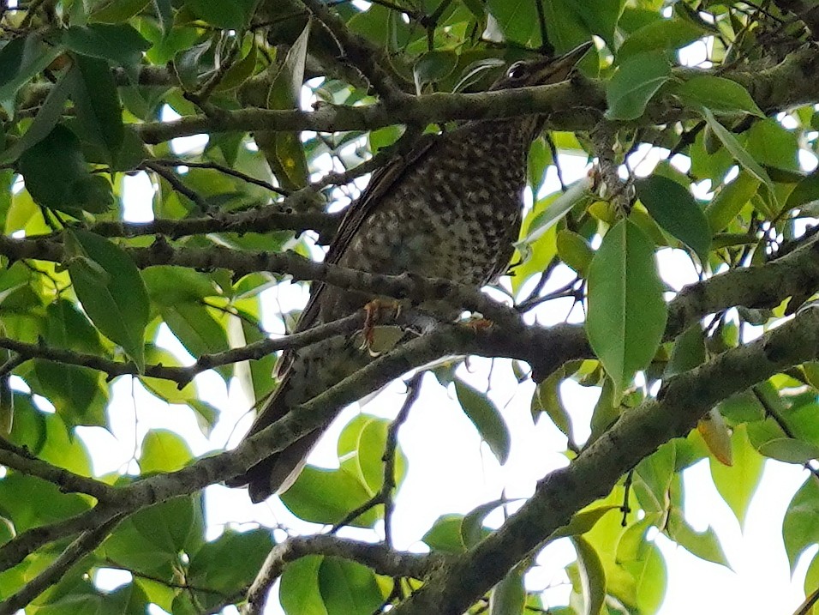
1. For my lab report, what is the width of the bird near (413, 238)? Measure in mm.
82 millimetres
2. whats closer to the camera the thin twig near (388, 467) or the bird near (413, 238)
the thin twig
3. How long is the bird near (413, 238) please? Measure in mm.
308 millimetres
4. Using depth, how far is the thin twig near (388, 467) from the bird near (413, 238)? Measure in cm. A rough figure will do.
17 centimetres
